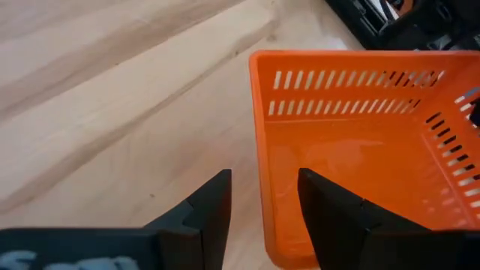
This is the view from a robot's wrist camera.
The off-center distance of the orange basket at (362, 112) from the gripper centerline is 0.087 m right.
The forward distance from the fingertips along the gripper's axis to the orange basket is 0.093 m.
In the eye-in-hand camera, the up/down gap between the gripper's aim and the orange basket is 0.006 m up.
